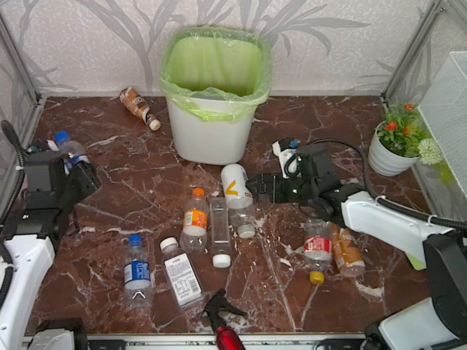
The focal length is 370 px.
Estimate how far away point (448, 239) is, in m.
0.47
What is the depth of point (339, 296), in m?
0.84
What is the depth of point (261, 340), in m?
0.79
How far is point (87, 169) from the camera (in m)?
0.76
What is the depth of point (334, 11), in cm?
106.5
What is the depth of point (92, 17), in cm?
106.3
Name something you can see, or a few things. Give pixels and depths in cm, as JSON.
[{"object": "white waste bin", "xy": [197, 138], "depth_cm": 97.5}, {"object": "potted plant in white pot", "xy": [401, 139], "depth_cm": 94.1}, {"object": "orange cap clear bottle", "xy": [194, 239], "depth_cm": 85.8}, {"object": "clear square bottle white cap", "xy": [220, 236], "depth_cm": 86.2}, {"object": "green bin liner bag", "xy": [220, 75], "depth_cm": 106.3}]
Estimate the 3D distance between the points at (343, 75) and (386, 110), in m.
0.18
